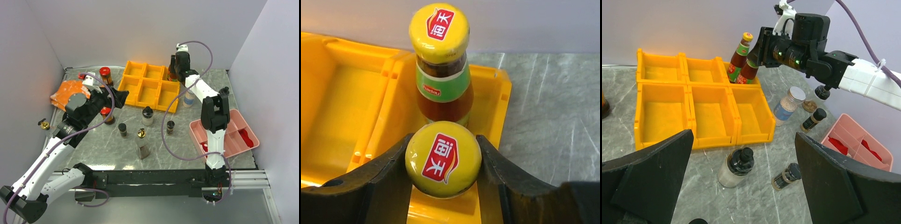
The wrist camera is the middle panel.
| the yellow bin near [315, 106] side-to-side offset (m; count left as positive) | +0.174 |
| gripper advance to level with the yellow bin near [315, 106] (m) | 0.119 |
